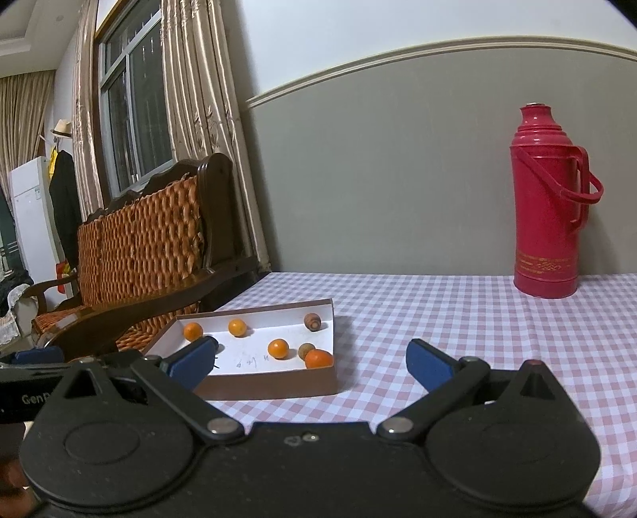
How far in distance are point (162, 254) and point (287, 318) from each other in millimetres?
605

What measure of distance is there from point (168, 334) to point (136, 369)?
0.516 meters

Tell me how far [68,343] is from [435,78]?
0.951 meters

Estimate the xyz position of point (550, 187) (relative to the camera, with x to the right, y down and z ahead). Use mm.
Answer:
(414, -141, 374)

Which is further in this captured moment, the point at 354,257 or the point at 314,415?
the point at 354,257

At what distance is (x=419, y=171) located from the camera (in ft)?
2.100

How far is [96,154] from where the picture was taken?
1557mm

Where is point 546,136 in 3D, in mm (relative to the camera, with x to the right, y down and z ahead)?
(416, -234, 360)

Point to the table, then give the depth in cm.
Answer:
(458, 319), 46.5 cm

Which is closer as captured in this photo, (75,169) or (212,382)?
(212,382)

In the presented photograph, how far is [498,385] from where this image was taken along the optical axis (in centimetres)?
7.5

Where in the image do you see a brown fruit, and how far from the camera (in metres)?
[313,321], 0.513 metres

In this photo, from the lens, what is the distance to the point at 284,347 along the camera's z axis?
447 millimetres

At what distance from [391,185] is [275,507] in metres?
0.726

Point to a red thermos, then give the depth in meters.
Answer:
(548, 199), 0.387 meters

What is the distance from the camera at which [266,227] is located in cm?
94.5

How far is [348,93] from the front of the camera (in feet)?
2.171

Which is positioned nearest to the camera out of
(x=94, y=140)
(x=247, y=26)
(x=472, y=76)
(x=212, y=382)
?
(x=212, y=382)

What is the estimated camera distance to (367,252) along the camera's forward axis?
2.572 feet

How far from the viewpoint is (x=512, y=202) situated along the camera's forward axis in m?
0.540
